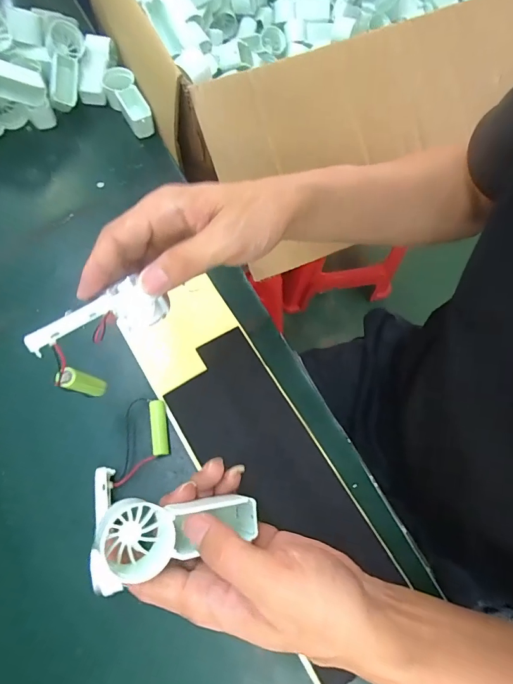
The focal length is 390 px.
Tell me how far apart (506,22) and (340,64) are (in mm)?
195

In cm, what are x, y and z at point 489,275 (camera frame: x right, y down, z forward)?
(18.3, -5.3, 31.1)

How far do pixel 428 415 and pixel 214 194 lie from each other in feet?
1.007

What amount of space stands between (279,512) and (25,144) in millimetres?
533

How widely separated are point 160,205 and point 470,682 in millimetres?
334

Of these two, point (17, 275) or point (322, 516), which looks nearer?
point (322, 516)

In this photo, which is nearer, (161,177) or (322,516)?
(322,516)

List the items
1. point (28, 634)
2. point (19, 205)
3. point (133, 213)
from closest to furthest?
point (133, 213) < point (28, 634) < point (19, 205)

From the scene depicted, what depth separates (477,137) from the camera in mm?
320

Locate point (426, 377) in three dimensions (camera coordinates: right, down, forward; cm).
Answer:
(17.8, 3.7, 41.3)

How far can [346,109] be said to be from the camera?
431mm

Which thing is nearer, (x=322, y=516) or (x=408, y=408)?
(x=322, y=516)

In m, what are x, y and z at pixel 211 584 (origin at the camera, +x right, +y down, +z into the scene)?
(-0.025, 0.132, 0.214)

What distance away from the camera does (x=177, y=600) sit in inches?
8.58

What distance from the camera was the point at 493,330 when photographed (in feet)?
1.038

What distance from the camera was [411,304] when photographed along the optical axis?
4.429 ft

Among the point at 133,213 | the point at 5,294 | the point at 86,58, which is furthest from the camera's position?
the point at 86,58

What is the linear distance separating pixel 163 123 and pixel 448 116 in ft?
1.093

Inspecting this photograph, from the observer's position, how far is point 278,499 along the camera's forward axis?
37.5 centimetres

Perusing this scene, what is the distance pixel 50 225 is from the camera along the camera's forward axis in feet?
1.512

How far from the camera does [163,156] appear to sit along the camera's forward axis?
0.495 meters

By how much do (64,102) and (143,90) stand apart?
0.101 meters

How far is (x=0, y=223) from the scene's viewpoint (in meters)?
0.458
